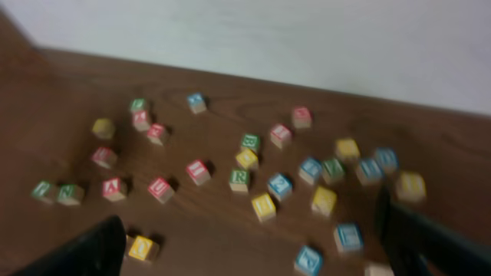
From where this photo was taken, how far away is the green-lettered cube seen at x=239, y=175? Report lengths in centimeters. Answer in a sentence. The camera sees the green-lettered cube seen at x=239, y=175 at a depth of 43.6 cm.
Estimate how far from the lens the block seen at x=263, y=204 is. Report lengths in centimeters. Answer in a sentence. The estimated depth of the block seen at x=263, y=204 from the camera is 40.5 cm.
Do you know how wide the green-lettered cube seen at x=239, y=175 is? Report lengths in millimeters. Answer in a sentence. Side to side, the width of the green-lettered cube seen at x=239, y=175 is about 33 mm.
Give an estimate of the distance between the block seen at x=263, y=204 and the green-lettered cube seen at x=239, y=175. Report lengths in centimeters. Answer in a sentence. The real-world distance between the block seen at x=263, y=204 and the green-lettered cube seen at x=239, y=175 is approximately 6.5 cm.
